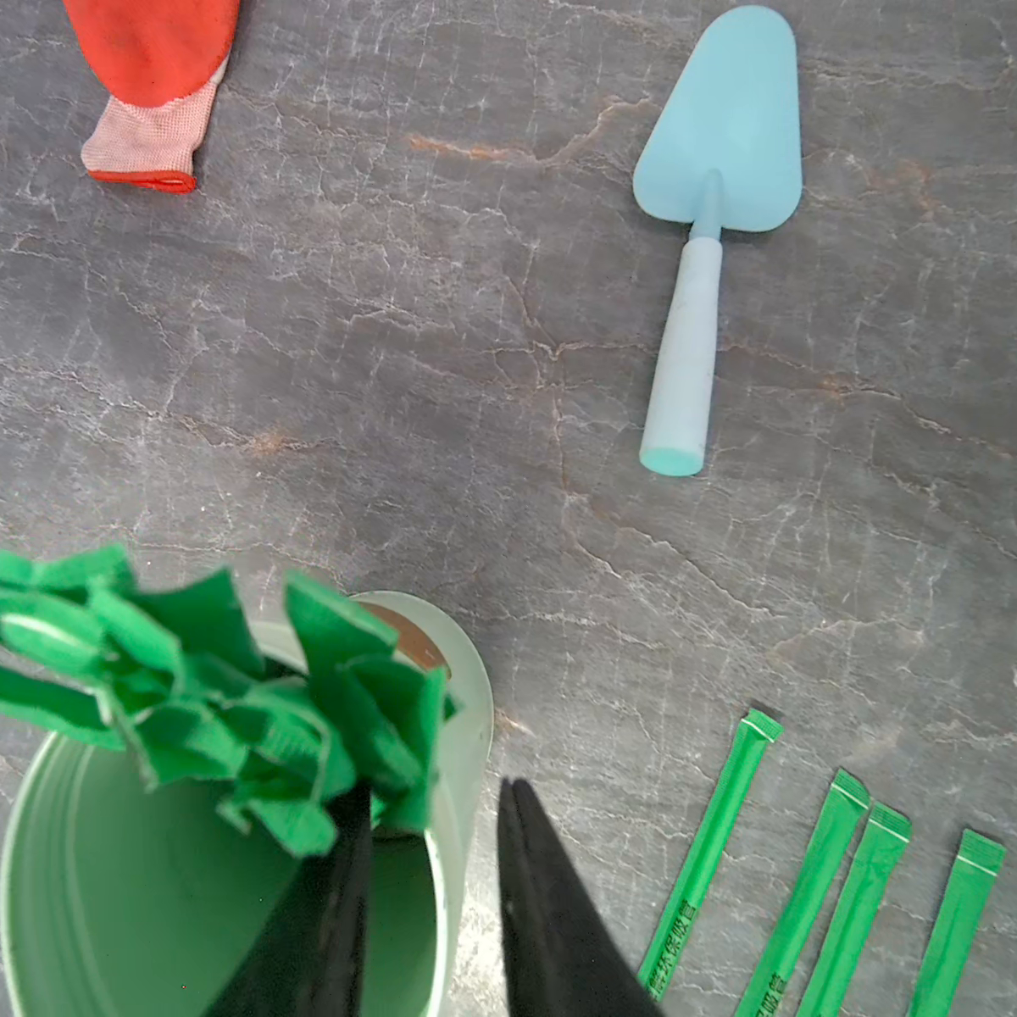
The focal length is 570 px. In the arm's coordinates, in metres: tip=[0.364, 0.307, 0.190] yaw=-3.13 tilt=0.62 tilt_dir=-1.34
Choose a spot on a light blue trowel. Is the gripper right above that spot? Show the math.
Light blue trowel: at (720, 163)
Spot straight below the gripper: (431, 819)
Error right in the image ≈ 0.111 m
Error up in the image ≈ 0.219 m
Image right, in the arm's axes = (cos(yaw), sin(yaw)) = (cos(-3.13), sin(-3.13)) = (-1.000, -0.012)
Image up, in the arm's axes = (-sin(yaw), cos(yaw)) = (0.012, -1.000)
Move = error right × image right + error up × image up = 0.111 × (-1.000, -0.012) + 0.219 × (0.012, -1.000) = (-0.108, -0.220) m
Goal = tip + move = (0.364, 0.307) + (-0.108, -0.220) = (0.256, 0.087) m
Length of the move = √((-0.108)² + (-0.220)²) = 0.245 m
Lined up (within 0.02 m)? 0.245 ≥ 0.02, so no
